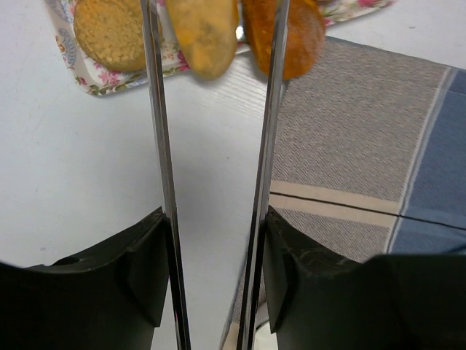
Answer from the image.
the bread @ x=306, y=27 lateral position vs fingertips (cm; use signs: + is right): 6.4
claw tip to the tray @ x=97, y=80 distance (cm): 18.8
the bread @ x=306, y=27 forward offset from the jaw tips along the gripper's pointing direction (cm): 14.2
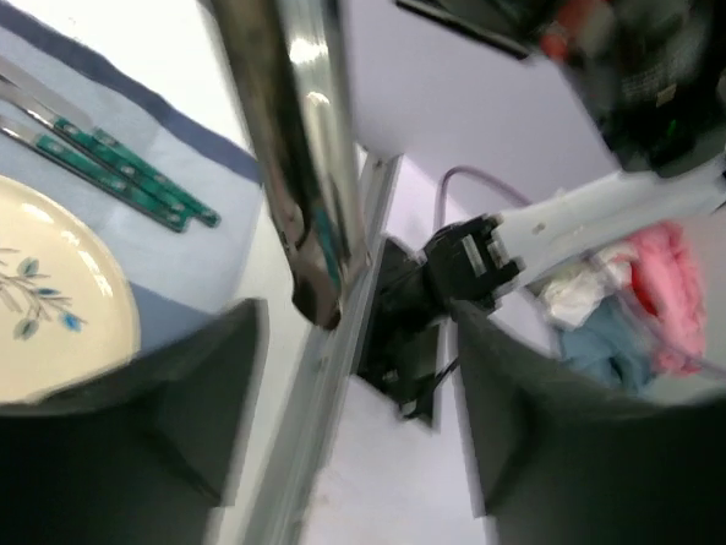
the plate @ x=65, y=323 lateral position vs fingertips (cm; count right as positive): -18.3
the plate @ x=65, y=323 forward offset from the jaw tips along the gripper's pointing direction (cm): 6.9
